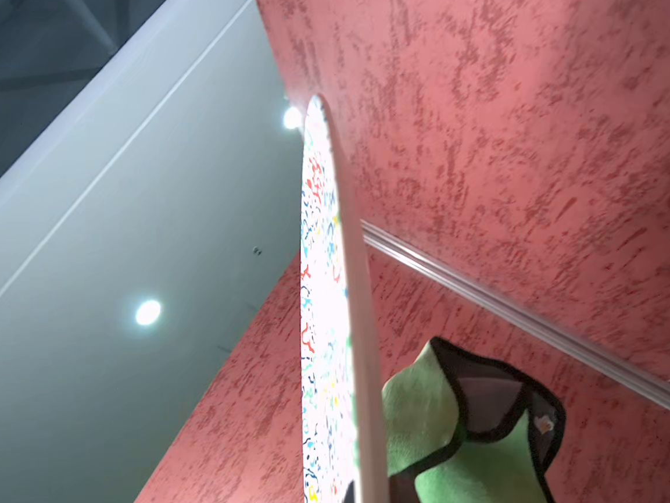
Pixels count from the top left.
* **sensor-to-spot at [48, 360] distance (inches):** 73
* **the spot at [663, 127]–the spot at [489, 314] distance (inches):** 22
* **deeper object, the spot at [520, 427] vs the spot at [260, 351]:** spot at [260, 351]
* **the spot at [489, 314] observed depth (inches):** 33
* **far object the spot at [646, 17] vs the spot at [663, 127]:** spot at [663, 127]
* **range to the spot at [483, 200] (inches):** 23
